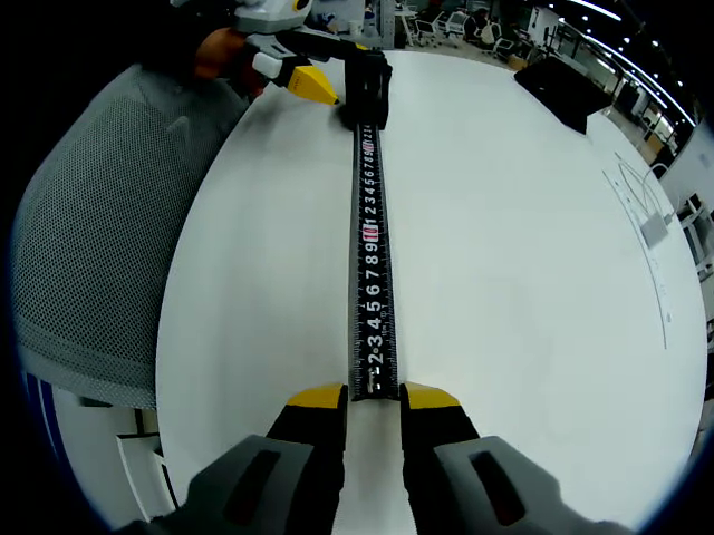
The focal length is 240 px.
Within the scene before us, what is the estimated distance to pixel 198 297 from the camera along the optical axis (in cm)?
15.4

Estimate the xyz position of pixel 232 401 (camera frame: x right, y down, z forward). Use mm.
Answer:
(-89, 86, 123)

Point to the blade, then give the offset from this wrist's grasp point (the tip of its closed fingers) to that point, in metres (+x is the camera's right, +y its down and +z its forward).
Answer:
(374,246), offset (0.001, -0.079, 0.026)

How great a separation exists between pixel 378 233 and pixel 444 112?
21.8 centimetres

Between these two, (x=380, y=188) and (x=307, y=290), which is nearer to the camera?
(x=307, y=290)

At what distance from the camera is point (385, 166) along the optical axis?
195 mm

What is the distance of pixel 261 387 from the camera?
0.127 metres

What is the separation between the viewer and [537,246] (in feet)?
0.518

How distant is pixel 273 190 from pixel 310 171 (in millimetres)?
38

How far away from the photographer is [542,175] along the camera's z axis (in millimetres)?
193

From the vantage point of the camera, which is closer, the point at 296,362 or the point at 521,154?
the point at 296,362

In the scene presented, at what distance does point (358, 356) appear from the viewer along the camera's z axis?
122mm

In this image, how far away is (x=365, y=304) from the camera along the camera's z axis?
13.4 centimetres

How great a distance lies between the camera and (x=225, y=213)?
0.610ft

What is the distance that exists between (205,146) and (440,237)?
30.8 centimetres

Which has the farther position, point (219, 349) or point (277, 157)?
point (277, 157)

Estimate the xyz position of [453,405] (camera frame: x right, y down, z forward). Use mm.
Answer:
(33, 50, 75)

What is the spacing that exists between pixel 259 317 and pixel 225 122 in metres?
0.309
